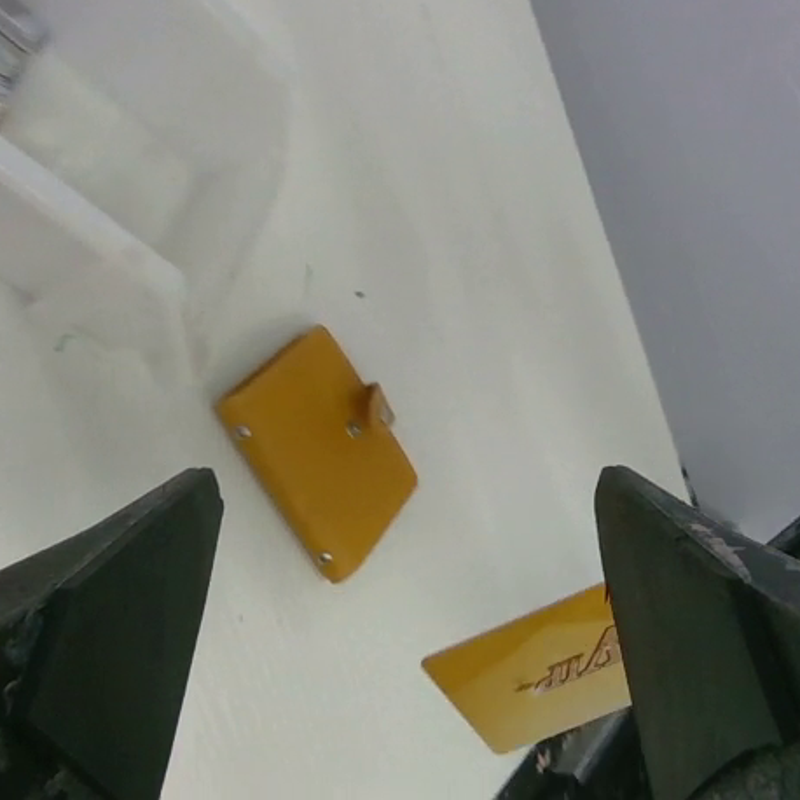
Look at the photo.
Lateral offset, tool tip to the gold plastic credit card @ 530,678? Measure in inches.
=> 1.3in to the right
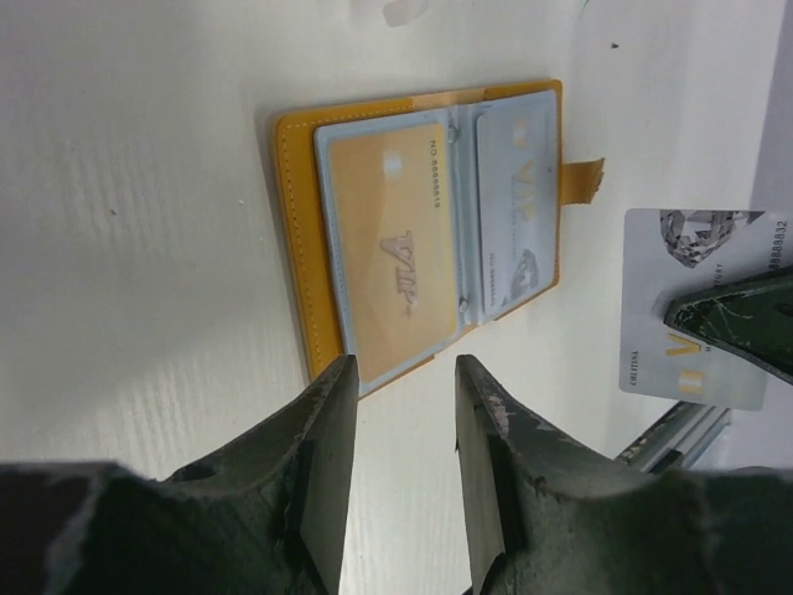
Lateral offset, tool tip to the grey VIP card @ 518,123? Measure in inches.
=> 1.9in to the right
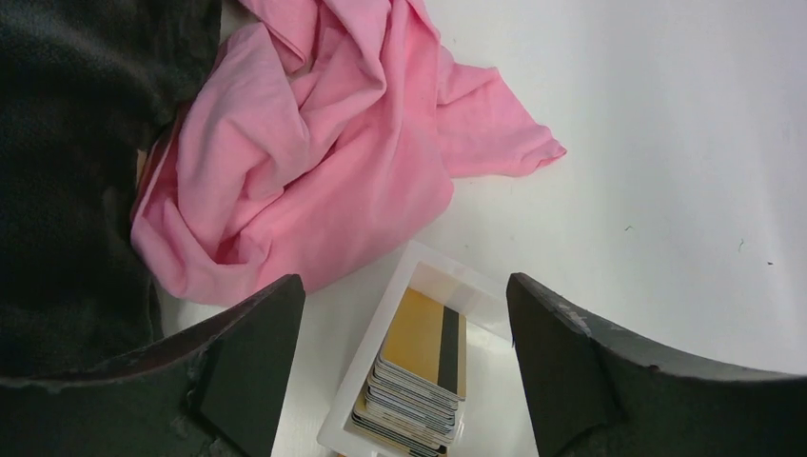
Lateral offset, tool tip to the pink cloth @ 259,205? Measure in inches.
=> 3.9in to the left
